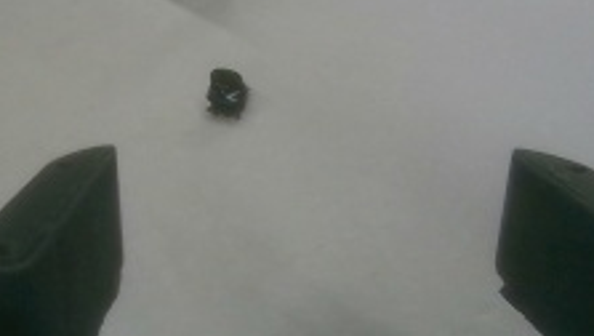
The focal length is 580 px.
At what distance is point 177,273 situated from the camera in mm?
154

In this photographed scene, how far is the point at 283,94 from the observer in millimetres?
191

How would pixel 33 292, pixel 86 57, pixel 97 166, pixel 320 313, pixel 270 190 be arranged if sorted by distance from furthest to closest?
pixel 86 57 → pixel 270 190 → pixel 320 313 → pixel 97 166 → pixel 33 292

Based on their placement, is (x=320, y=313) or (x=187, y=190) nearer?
(x=320, y=313)

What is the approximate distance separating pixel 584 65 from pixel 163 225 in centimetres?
14.6

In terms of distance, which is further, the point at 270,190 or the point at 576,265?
the point at 270,190

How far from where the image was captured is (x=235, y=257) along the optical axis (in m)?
0.156

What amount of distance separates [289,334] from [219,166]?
55mm

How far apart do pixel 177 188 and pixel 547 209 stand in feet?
0.358

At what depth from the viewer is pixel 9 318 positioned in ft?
0.209

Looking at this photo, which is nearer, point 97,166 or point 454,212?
point 97,166

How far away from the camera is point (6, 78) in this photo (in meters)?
0.197

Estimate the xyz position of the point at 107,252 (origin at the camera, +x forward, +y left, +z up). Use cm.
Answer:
(8.9, 3.0, -1.3)

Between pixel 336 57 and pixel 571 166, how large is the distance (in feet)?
0.392

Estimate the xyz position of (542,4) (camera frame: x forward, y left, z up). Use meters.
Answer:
(0.216, -0.090, 0.060)

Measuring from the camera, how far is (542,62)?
0.651 ft

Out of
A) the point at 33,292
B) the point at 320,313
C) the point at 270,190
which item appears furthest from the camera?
the point at 270,190

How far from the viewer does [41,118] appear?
0.609ft

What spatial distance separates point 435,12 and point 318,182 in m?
0.087

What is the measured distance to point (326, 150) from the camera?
177 millimetres

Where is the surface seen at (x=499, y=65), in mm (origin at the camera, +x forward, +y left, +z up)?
(197, -67, 35)

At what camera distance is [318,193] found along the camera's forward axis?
0.168 m

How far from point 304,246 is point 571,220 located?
3.33 inches
